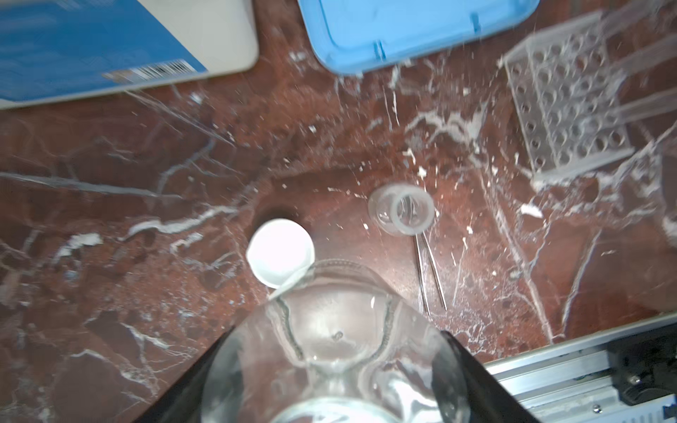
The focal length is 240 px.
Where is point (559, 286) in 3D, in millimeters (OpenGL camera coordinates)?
(258, -83, -275)

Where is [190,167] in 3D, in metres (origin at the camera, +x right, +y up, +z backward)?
(-0.155, 0.043, -0.251)

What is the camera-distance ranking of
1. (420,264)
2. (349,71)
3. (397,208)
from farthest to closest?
(420,264) → (349,71) → (397,208)

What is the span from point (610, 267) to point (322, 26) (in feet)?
1.354

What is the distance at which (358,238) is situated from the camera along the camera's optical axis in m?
0.263

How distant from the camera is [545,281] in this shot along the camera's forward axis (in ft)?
0.900

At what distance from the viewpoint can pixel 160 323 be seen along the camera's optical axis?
25.8cm

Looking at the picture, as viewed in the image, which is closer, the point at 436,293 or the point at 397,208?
the point at 397,208

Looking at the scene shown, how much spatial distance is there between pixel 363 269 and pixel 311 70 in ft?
0.674

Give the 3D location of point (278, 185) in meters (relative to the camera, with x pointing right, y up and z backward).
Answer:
(-0.064, 0.025, -0.256)

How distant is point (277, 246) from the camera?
245 mm

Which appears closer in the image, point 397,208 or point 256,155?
point 397,208

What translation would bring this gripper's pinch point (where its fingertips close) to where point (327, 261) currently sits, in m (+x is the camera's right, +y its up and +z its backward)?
(-0.010, -0.001, -0.166)

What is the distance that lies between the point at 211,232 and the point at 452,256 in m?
0.268

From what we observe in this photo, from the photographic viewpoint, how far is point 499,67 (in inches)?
10.25

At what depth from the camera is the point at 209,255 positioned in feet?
0.842

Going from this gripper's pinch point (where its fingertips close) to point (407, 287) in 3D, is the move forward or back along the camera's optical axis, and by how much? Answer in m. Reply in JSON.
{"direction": "forward", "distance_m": 0.174}

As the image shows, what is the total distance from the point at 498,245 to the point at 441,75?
188mm

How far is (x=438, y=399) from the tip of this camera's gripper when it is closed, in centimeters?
4.1

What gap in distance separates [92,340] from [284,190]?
0.844 feet

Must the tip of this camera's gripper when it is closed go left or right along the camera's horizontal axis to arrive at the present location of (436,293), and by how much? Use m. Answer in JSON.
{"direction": "right", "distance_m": 0.114}

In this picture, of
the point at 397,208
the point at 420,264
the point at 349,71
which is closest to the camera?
the point at 397,208

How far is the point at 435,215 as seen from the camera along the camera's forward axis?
0.265 m

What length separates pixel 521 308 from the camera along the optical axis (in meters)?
0.274

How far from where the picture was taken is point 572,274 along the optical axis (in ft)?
0.903
